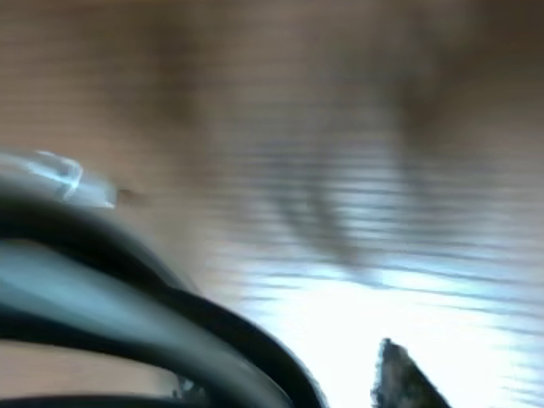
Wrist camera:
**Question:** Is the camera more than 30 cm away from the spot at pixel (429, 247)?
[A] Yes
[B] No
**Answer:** [B]

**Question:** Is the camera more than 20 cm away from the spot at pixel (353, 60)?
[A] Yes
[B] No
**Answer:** [B]

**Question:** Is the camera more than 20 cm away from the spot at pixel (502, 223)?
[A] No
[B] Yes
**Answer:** [A]

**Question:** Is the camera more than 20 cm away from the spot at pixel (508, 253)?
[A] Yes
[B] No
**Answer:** [B]

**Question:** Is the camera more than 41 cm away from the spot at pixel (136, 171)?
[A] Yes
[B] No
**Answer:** [B]

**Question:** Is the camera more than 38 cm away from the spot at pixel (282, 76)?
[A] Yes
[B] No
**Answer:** [B]

